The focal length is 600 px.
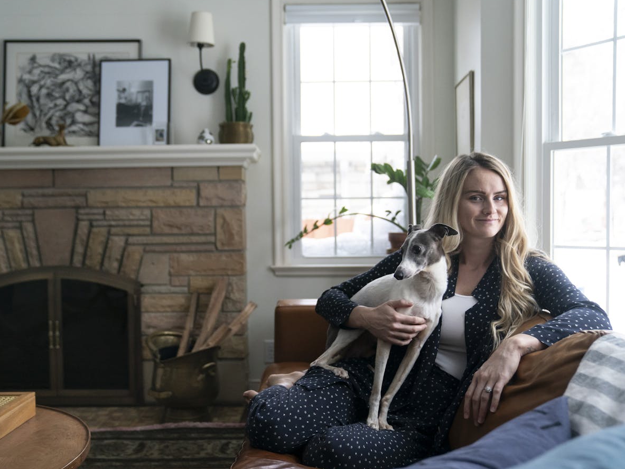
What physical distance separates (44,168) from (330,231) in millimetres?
1664

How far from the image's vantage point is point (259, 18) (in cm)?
350

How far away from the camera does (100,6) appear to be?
3.49 metres

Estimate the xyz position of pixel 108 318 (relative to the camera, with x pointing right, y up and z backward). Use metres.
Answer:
(-1.16, -0.48, -3.39)

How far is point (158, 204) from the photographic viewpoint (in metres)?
3.31

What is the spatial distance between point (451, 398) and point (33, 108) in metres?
2.96

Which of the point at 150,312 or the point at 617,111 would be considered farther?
the point at 150,312

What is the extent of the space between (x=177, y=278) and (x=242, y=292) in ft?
1.22

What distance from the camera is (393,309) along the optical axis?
162 cm

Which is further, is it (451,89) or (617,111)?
(451,89)

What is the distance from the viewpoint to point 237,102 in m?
3.39

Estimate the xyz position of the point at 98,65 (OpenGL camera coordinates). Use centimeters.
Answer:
(-124, 98, -348)

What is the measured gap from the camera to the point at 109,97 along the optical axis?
11.3 ft

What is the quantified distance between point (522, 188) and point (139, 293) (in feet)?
6.83

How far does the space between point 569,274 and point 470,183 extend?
1131mm

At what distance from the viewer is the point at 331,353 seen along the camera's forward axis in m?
1.81

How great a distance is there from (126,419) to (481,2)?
2717 millimetres

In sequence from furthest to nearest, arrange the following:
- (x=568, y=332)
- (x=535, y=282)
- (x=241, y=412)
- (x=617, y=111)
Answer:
1. (x=241, y=412)
2. (x=617, y=111)
3. (x=535, y=282)
4. (x=568, y=332)

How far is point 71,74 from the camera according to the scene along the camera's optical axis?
137 inches

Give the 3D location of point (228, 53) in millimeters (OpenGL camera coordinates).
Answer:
(-489, 1055, -3504)

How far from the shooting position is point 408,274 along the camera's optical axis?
151 centimetres

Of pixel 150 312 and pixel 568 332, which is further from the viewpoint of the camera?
pixel 150 312

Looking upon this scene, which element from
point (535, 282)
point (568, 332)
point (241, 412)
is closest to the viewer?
point (568, 332)
